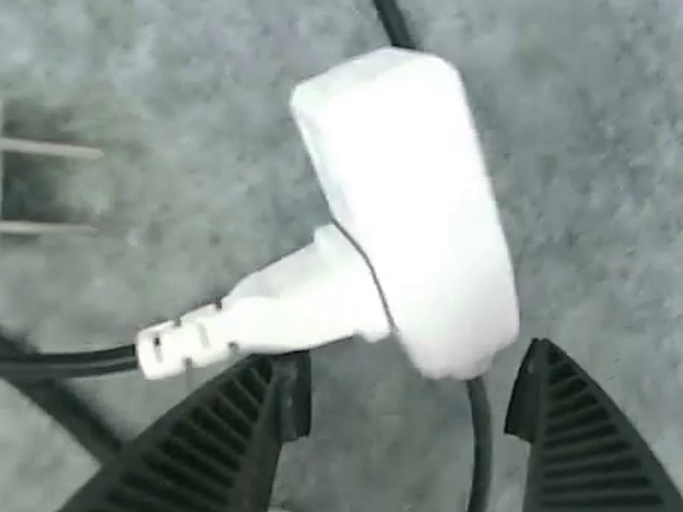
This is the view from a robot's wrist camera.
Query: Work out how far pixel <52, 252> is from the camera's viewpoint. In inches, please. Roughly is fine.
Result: 5
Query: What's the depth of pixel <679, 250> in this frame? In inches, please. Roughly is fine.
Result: 6
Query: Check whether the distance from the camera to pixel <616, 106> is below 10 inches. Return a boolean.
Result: True
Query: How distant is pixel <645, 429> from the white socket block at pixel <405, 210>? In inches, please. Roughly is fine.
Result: 4
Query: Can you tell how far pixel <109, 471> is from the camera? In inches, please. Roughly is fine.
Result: 4
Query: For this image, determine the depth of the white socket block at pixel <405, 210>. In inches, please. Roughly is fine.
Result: 4
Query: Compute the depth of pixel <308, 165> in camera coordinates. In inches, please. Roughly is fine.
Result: 5
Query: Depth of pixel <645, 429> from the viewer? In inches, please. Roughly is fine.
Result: 6
